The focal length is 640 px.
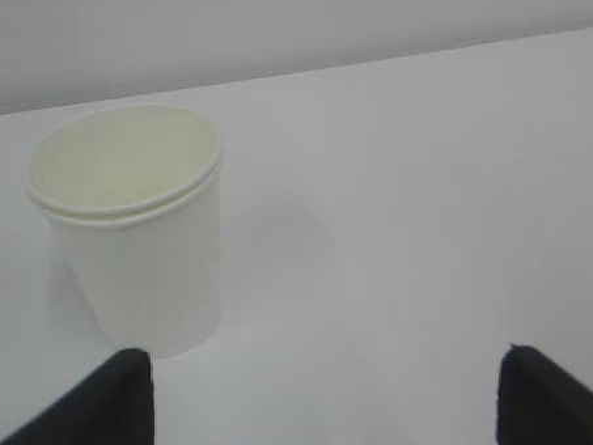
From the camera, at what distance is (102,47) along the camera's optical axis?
0.46m

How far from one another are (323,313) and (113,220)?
4.44 inches

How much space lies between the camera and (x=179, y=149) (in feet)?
0.89

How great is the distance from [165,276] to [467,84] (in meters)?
0.31

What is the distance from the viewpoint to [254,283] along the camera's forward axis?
0.31 metres

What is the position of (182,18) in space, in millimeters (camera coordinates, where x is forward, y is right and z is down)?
(464, -81, -145)

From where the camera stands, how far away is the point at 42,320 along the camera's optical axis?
295mm

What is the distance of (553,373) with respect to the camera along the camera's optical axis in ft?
0.34

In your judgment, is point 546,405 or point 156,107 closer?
point 546,405

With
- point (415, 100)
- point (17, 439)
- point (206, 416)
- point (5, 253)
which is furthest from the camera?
point (415, 100)

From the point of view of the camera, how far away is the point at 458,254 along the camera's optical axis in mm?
320

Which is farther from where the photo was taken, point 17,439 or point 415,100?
point 415,100

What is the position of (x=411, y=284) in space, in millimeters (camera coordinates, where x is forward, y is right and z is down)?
(305, 55, 30)

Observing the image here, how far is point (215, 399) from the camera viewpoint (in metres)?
0.26

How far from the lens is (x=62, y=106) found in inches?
19.12

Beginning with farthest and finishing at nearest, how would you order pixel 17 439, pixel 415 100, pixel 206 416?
pixel 415 100
pixel 206 416
pixel 17 439

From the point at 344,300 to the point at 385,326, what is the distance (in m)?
0.02

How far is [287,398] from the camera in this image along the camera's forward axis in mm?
256

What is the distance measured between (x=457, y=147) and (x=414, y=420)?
206 millimetres

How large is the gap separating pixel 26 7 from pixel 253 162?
187mm

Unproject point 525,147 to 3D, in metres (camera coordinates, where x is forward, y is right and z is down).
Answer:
(0.398, 0.142, -0.047)

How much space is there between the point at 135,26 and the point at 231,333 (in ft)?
0.88

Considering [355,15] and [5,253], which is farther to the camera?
[355,15]
